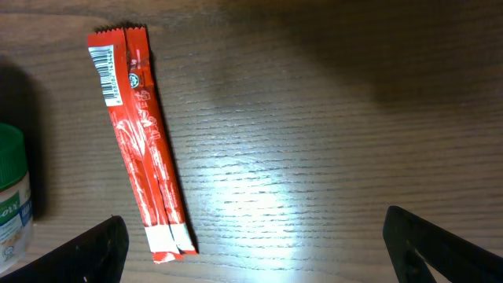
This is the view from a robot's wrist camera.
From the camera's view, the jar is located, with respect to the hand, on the left.
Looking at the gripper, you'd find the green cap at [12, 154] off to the left in this shot.
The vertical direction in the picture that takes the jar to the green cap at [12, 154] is up.
